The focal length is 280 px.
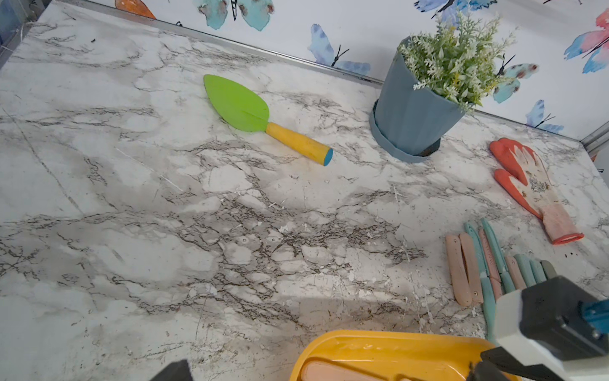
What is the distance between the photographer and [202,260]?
31.3cm

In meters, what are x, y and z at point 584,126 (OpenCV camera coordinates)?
(0.733, -0.157, 0.704)

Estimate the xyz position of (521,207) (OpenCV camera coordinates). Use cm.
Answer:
(40.6, 3.0, 50.1)

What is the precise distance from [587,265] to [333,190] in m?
0.495

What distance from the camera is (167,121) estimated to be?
0.393 m

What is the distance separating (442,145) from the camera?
529 millimetres

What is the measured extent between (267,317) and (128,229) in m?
0.170

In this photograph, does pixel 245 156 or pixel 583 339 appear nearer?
pixel 583 339

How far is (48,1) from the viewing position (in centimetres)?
47.6

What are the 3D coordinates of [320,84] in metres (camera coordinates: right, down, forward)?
(0.032, -0.175, 0.521)

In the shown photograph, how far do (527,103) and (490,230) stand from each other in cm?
40.2

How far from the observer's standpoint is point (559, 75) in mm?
595

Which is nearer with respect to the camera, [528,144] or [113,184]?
[113,184]

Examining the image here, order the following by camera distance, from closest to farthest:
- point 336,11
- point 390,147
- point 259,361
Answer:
point 259,361 < point 390,147 < point 336,11

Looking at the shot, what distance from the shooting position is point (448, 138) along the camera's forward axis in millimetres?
545

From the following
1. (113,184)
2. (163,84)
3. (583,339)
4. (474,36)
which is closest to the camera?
(583,339)

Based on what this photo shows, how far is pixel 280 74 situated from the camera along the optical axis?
505mm

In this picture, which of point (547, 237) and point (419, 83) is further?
point (547, 237)

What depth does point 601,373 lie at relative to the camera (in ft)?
0.420

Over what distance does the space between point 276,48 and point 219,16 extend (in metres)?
0.105

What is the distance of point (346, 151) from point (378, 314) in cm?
23.5

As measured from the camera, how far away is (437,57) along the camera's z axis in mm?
374

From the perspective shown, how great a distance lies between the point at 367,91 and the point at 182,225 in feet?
1.317
